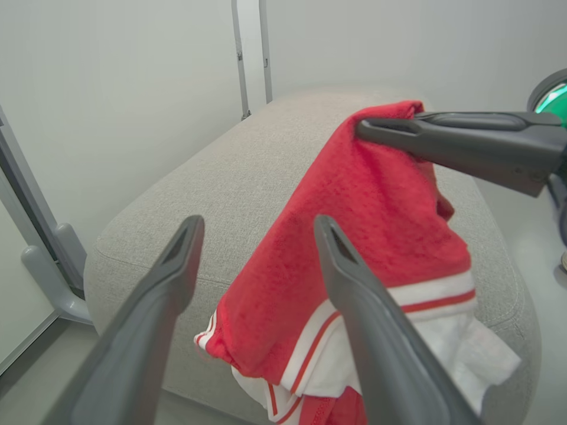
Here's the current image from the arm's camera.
[request] between point (4, 151) and point (50, 292) which is further from camera
Answer in a sentence.
[reply] Of point (4, 151) and point (50, 292), the one with the larger depth is point (50, 292).
[request] Give me the depth of point (203, 110). Answer in a sentence.
[reply] Looking through the camera, point (203, 110) is about 1095 mm away.
[request] Nearer to camera: point (362, 101), or point (447, 54)? Answer in a sentence.
[reply] Comparing point (362, 101) with point (447, 54), the nearer to the camera is point (362, 101).
[request] If I'm looking through this camera, how far away is point (18, 119)? Answer in a sentence.
[reply] Point (18, 119) has a depth from the camera of 492 mm.
[request] Depth reading at point (476, 362)? Answer in a sentence.
[reply] From the viewpoint of this photo, point (476, 362) is 139 mm away.
[request] Estimate, in the real 3D scene, the distance from point (50, 292) to point (447, 54). Answer in a sentence.
[reply] The actual distance between point (50, 292) and point (447, 54) is close to 1383 mm.
